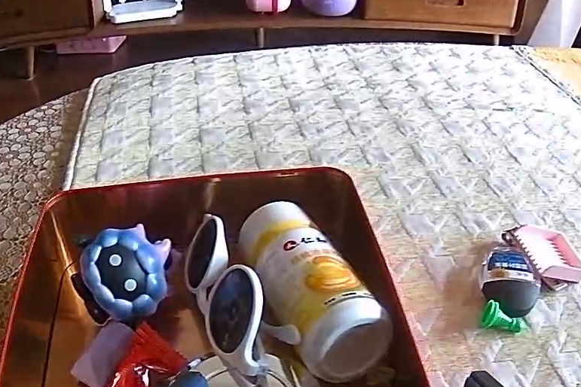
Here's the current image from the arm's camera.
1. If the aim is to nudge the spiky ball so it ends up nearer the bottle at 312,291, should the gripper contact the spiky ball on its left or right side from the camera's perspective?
left
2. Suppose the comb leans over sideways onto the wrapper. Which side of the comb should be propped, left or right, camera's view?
left
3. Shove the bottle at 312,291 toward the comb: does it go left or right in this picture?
right
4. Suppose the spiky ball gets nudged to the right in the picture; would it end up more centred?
yes
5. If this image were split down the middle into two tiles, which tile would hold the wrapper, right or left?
left
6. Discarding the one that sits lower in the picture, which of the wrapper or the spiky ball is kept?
the spiky ball
